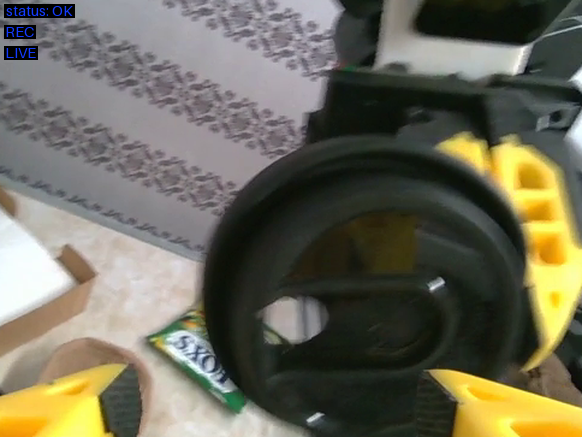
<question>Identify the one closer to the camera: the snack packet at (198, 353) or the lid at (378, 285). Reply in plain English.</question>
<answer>Looking at the snack packet at (198, 353) and the lid at (378, 285), the camera sits closer to the lid.</answer>
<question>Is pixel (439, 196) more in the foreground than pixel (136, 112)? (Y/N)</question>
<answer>Y</answer>
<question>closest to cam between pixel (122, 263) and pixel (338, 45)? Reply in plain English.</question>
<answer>When pixel (122, 263) and pixel (338, 45) are compared by distance to the camera, the closer is pixel (338, 45).</answer>
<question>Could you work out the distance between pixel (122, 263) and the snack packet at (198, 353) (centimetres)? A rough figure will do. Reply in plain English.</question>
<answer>As the crow flies, pixel (122, 263) to the snack packet at (198, 353) is 18 centimetres.</answer>
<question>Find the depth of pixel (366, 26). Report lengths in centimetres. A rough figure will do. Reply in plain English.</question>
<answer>Pixel (366, 26) is at a depth of 23 centimetres.</answer>
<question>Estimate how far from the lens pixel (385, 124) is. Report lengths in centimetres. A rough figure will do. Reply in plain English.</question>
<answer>In camera coordinates, pixel (385, 124) has a depth of 17 centimetres.</answer>
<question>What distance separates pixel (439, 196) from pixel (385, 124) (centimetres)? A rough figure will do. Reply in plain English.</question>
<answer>The 3D distance between pixel (439, 196) and pixel (385, 124) comes to 6 centimetres.</answer>
